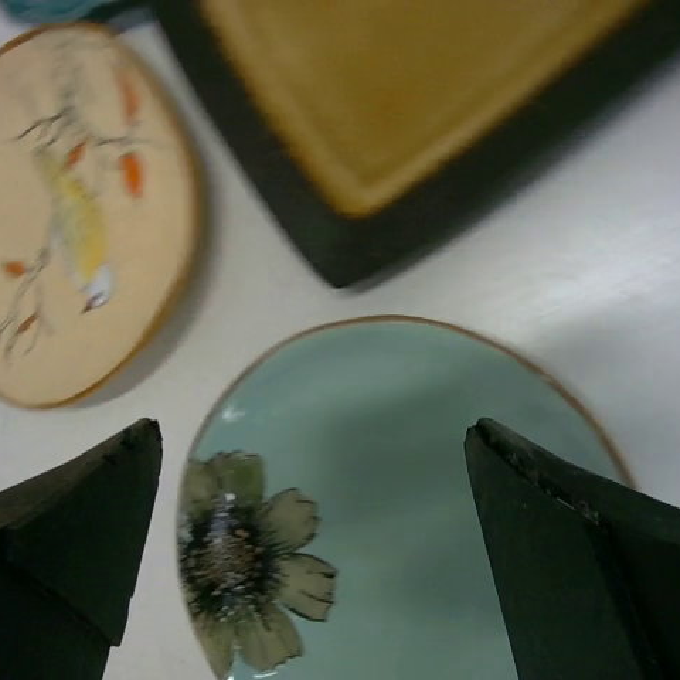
In image terms, to be aligned with the gripper, the cream floral plate at (63, 206) must travel to the right.
Vertical direction in the photo, the cream floral plate at (63, 206) to the teal plate at (333, 558): down.
direction to move the cream floral plate at (63, 206) to reach the teal plate at (333, 558), left or right: right
